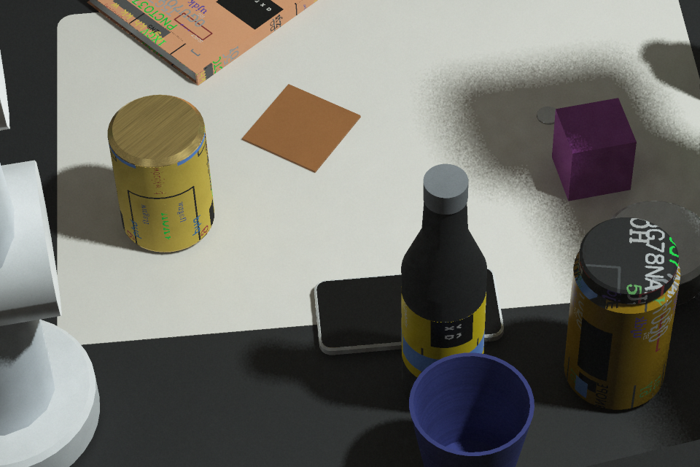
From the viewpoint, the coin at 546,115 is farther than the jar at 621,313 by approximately 0.28 meters.
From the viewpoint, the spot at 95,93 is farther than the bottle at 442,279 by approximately 0.33 meters.
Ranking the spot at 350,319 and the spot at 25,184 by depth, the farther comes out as the spot at 350,319.
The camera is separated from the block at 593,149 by 1.62 meters.
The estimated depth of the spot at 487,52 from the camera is 1.77 meters.
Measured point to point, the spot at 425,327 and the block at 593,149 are 0.25 meters apart.
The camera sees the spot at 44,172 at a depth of 1.70 meters.
